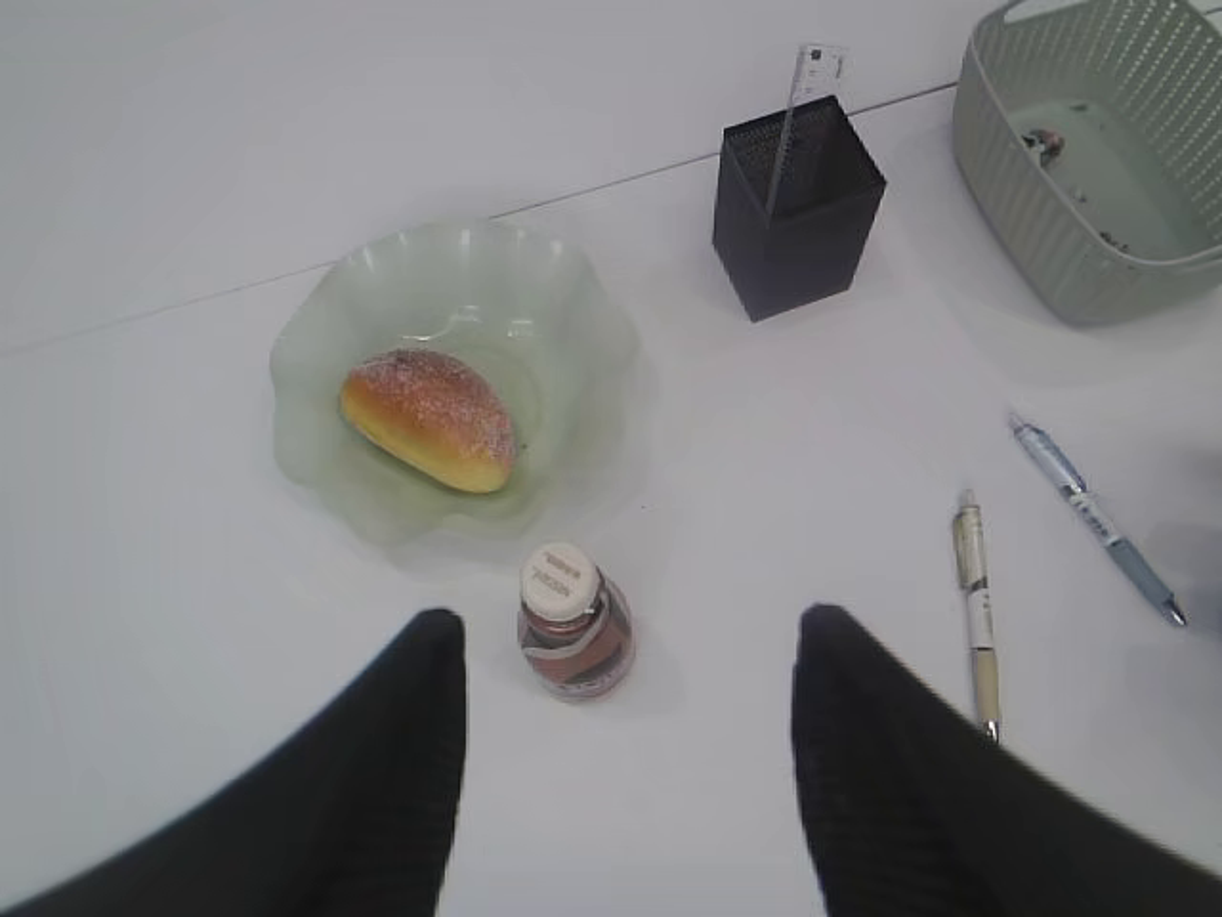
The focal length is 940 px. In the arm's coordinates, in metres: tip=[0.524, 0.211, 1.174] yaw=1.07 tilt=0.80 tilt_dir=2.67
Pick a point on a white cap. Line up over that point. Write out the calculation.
White cap: at (558, 574)
Where the gripper would land: (640, 820)
Offset right in the picture ≈ -0.033 m
Offset up in the picture ≈ 0.085 m
Picture right, in the arm's axes = (cos(yaw), sin(yaw)) = (cos(1.07), sin(1.07)) = (0.480, 0.877)
Picture up, in the arm's axes = (-sin(yaw), cos(yaw)) = (-0.877, 0.480)
Move = offset right × picture right + offset up × picture up = -0.033 × (0.480, 0.877) + 0.085 × (-0.877, 0.480) = (-0.090, 0.012) m
New position = tip + move = (0.524, 0.211) + (-0.090, 0.012) = (0.434, 0.223) m
Distance to move = √((-0.090)² + 0.012²) = 0.091 m
Lined up already (within 0.02 m)? 0.091 ≥ 0.02, so no
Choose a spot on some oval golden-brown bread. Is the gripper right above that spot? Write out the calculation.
Oval golden-brown bread: at (417, 402)
Where the gripper would land: (640, 820)
Offset right in the picture ≈ -0.126 m
Offset up in the picture ≈ 0.214 m
Picture right, in the arm's axes = (cos(yaw), sin(yaw)) = (cos(1.07), sin(1.07)) = (0.480, 0.877)
Picture up, in the arm's axes = (-sin(yaw), cos(yaw)) = (-0.877, 0.480)
Move = offset right × picture right + offset up × picture up = -0.126 × (0.480, 0.877) + 0.214 × (-0.877, 0.480) = (-0.248, -0.008) m
New position = tip + move = (0.524, 0.211) + (-0.248, -0.008) = (0.276, 0.203) m
Distance to move = √((-0.248)² + (-0.008)²) = 0.248 m
Lined up (within 0.02 m)? 0.248 ≥ 0.02, so no
